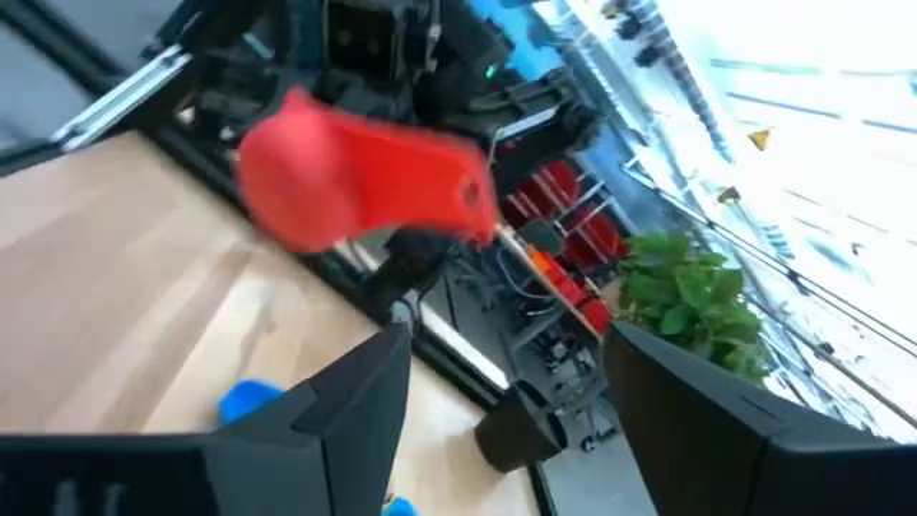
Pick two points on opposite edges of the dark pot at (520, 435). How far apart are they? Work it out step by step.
Real size ~ 9.2 cm
Edges: (498, 402), (536, 461)
Size in the image = sqrt((536 - 498)**2 + (461 - 402)**2) = 70 px
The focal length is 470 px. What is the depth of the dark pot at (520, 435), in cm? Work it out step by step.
Depth = focal length * real size / size in the image = 470 * 9.2 / 70 = 61.8 cm
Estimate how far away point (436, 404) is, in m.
0.636
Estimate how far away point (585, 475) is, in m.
3.436
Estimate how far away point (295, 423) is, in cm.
6.1
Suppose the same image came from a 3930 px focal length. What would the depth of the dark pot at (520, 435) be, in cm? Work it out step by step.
Depth = focal length * real size / size in the image = 3930 * 9.2 / 70 = 516.5 cm
